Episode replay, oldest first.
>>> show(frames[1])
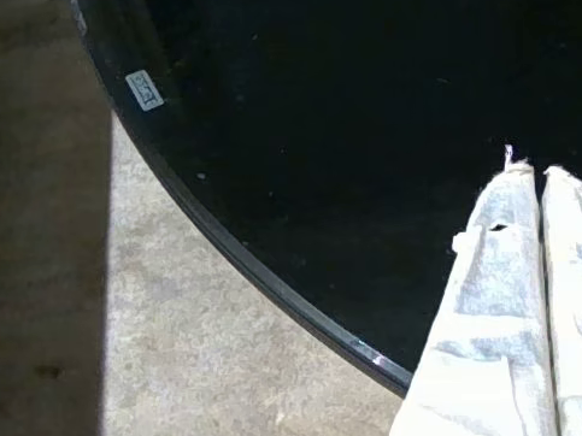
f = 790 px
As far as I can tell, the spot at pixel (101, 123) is 38.3 in from the camera.
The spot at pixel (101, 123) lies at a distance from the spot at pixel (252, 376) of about 14.9 in.
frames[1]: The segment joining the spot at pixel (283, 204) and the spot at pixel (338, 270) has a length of 1.6 in.
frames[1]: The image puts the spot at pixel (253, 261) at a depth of 12.9 in.
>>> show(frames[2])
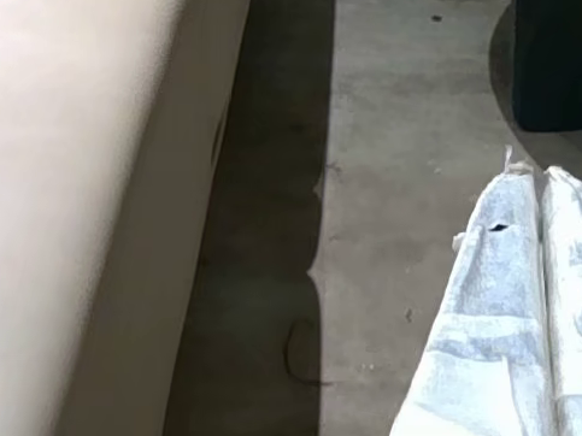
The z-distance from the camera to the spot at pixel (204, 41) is 29.9 in.
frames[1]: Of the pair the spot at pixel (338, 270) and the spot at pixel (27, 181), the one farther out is the spot at pixel (27, 181).
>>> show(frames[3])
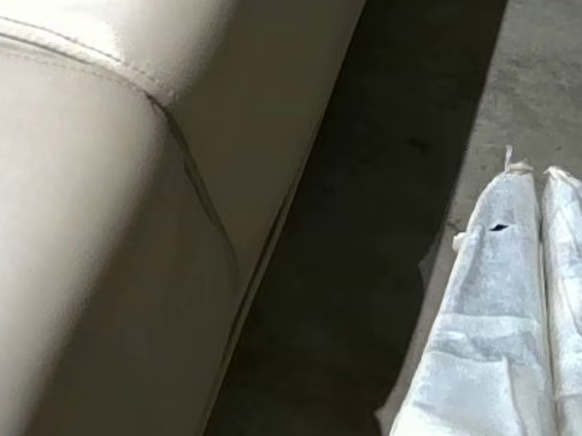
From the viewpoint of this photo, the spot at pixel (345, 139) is 33.5 in away.
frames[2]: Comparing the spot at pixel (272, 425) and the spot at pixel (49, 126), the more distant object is the spot at pixel (272, 425).
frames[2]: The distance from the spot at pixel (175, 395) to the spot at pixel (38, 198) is 18.0 in.
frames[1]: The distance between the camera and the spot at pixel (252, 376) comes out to 30.1 in.
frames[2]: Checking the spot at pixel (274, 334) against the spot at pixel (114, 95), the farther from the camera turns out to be the spot at pixel (274, 334).
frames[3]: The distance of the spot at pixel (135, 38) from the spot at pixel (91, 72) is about 1.0 in.
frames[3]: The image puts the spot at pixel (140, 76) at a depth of 14.8 in.
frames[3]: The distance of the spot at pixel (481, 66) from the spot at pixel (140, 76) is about 23.1 in.
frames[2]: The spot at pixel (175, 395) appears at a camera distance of 34.5 in.
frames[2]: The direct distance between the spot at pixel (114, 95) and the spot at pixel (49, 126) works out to 2.0 in.
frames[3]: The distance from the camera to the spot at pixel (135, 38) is 15.0 in.
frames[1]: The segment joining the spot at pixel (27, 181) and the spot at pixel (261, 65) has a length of 24.0 in.
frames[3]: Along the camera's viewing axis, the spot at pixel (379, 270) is 30.3 in out.
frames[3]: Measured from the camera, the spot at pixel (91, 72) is 14.8 in away.
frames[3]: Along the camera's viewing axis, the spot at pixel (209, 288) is 19.0 in out.
